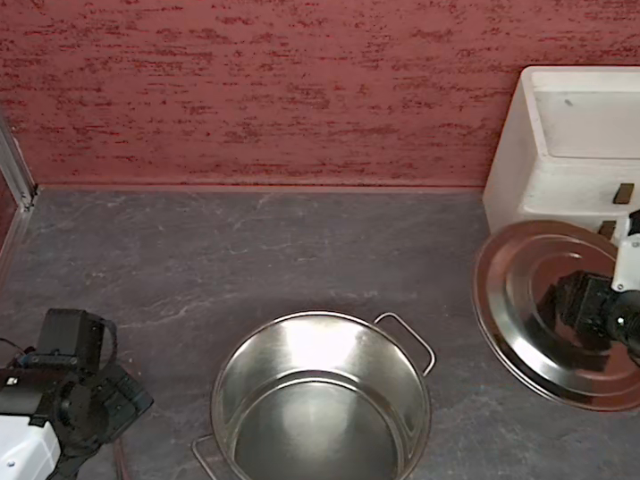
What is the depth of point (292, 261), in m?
1.129
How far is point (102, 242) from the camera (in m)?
1.155
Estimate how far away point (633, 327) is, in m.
0.644
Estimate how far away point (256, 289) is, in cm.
108.4
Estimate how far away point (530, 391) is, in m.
0.737
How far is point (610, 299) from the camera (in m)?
0.696
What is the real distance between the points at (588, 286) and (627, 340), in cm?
7.2
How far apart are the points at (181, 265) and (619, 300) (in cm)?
70.0
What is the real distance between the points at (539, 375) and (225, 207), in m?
0.659
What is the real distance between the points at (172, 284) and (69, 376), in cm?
52.6
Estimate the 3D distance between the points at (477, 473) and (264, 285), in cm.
44.2
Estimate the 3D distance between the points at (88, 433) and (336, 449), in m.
0.387
